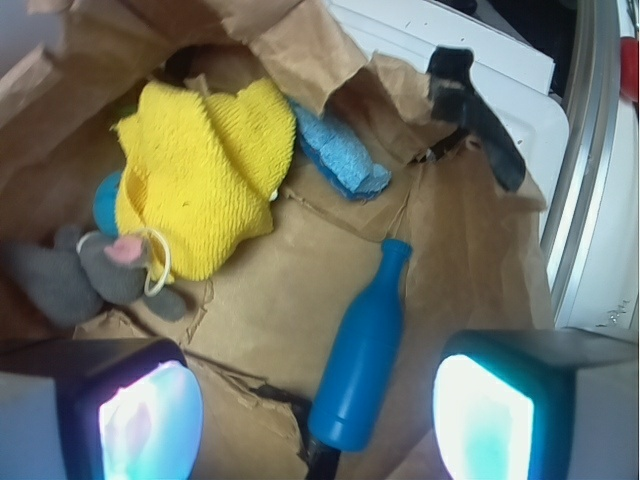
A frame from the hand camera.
Question: What distance separates the metal rail at (590, 150) from the yellow plush at (200, 170)? Answer in a sentence.
Answer: I get 0.251 m.

Question: What is the depth value of the brown paper bag at (300, 290)? Tell me briefly.
Answer: Roughly 0.191 m.

Question: Which object lies further away from the lens, the light blue fuzzy cloth at (340, 155) or the yellow plush at (200, 170)? Answer in a sentence.
Answer: The light blue fuzzy cloth is the farther one.

Question: quick q: the grey plush mouse at (85, 275) farther from cam than the metal rail at (590, 150)?
Answer: No

Question: Which is the more faraway one, the teal ball at (107, 200) or point (291, 261)? Answer in a sentence.
Answer: My answer is point (291, 261).

Question: At what distance from the camera does the blue bottle at (362, 355) appear? Tell me briefly.
Answer: Estimated at 0.164 m.

Question: What's the distance from my viewpoint to point (595, 168)? Tell me briefly.
Answer: About 0.207 m.

